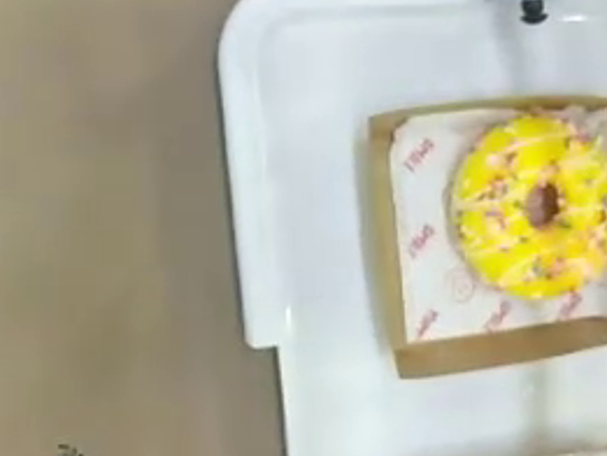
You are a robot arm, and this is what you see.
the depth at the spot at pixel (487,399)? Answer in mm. 443 millimeters
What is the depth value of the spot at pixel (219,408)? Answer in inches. 16.6 inches
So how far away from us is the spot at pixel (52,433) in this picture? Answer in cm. 40.4 centimeters
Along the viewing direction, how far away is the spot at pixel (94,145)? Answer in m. 0.404 meters
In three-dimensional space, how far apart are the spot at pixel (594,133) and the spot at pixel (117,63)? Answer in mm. 248 millimeters
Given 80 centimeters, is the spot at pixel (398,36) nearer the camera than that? yes
